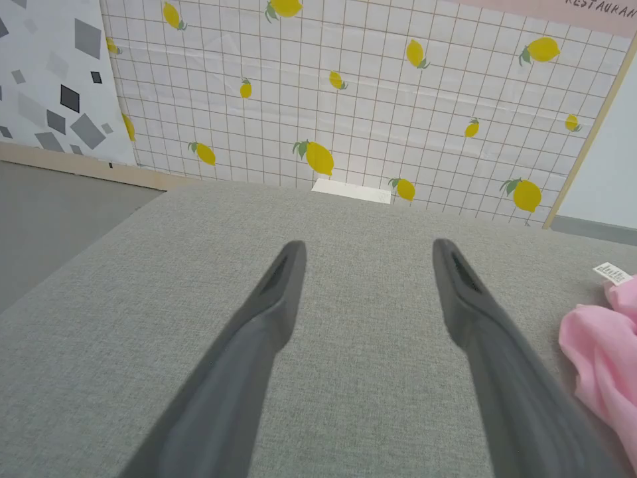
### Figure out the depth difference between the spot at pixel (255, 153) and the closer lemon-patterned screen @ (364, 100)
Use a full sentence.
The distance from the camera to the spot at pixel (255, 153) minus the distance to the lemon-patterned screen @ (364, 100) comes out to 0.144m.

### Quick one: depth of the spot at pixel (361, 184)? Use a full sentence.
Judging by eye, the spot at pixel (361, 184) is 0.882m from the camera.

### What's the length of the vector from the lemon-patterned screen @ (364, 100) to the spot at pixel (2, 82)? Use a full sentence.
The lemon-patterned screen @ (364, 100) and the spot at pixel (2, 82) are 0.999m apart.

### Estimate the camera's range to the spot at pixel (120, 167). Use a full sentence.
From the viewpoint of this photo, the spot at pixel (120, 167) is 1.018m away.

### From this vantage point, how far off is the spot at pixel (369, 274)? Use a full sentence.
The spot at pixel (369, 274) has a depth from the camera of 0.287m.

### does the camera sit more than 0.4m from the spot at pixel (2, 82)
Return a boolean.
True

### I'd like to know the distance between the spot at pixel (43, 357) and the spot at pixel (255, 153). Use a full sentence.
The 3D distance between the spot at pixel (43, 357) and the spot at pixel (255, 153) comes to 0.744m.

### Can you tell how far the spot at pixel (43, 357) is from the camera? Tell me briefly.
The scene depth at the spot at pixel (43, 357) is 0.224m.

